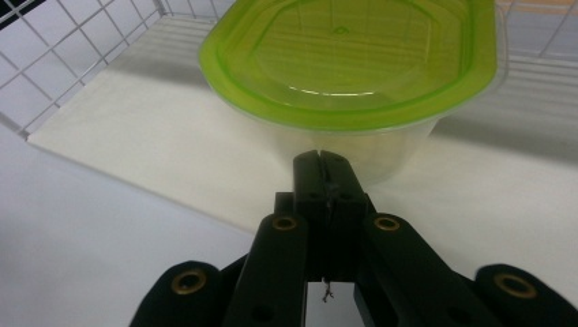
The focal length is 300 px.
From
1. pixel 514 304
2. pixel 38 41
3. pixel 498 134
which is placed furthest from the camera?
pixel 38 41

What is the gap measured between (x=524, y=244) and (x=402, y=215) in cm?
4.6

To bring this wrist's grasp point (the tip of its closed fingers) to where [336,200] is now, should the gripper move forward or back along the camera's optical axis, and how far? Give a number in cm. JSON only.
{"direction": "back", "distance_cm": 3.7}

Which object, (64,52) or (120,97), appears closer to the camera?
(120,97)

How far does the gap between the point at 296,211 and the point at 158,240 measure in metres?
0.109

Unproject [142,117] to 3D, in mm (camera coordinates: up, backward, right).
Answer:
(29, -192, -95)

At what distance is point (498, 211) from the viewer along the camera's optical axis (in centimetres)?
12.5

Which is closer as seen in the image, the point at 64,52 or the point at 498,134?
the point at 498,134

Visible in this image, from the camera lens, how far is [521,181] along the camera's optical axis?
131mm

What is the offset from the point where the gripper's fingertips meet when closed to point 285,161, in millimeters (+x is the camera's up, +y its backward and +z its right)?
(7, -44, -10)

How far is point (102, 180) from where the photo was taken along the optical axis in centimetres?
18.5

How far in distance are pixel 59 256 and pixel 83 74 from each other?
15.6 cm

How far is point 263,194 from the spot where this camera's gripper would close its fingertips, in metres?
0.041

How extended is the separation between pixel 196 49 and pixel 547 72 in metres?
0.227

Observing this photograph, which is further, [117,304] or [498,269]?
[117,304]

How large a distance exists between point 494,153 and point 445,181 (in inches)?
1.17

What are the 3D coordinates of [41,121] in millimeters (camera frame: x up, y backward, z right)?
(32, -227, -190)

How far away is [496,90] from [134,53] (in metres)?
0.253

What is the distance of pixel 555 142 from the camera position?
0.459 feet

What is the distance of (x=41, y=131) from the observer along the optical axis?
198mm

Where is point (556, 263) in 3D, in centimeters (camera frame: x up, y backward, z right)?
(-3.8, -11.1, 10.1)

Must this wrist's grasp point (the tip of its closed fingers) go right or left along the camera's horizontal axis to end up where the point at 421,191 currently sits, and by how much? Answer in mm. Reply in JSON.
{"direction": "right", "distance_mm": 52}

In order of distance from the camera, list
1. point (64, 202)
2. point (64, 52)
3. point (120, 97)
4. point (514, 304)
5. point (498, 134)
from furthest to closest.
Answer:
point (64, 52) > point (120, 97) > point (64, 202) > point (498, 134) > point (514, 304)

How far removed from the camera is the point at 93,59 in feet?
0.886

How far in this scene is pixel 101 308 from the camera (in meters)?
0.139

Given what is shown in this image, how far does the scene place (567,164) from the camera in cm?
13.2

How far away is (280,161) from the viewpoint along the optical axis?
0.157 m
